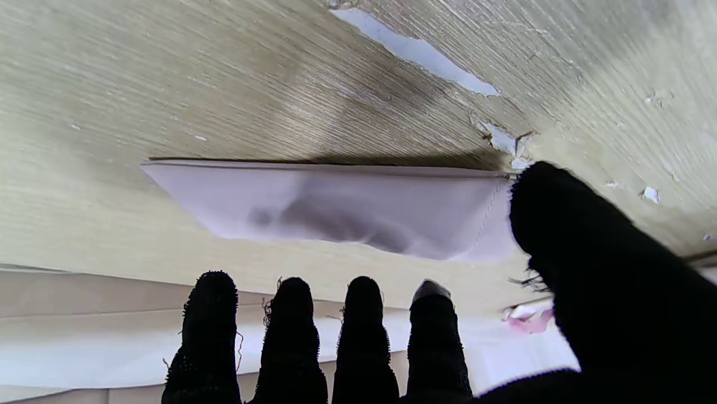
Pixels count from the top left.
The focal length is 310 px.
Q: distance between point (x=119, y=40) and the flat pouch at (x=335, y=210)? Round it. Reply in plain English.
It's about 12 centimetres.
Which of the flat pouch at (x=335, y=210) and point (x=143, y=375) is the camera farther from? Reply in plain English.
Point (x=143, y=375), it's more distant.
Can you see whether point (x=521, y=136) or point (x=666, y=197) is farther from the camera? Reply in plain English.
That would be point (x=666, y=197).
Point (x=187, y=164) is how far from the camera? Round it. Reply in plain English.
Looks like 15 centimetres.
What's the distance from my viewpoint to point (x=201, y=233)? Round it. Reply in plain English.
The camera is 23 centimetres from point (x=201, y=233).
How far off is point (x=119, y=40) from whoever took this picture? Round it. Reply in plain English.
Point (x=119, y=40) sits about 10 centimetres away.
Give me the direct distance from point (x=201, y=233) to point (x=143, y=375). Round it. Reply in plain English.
Just about 21 centimetres.
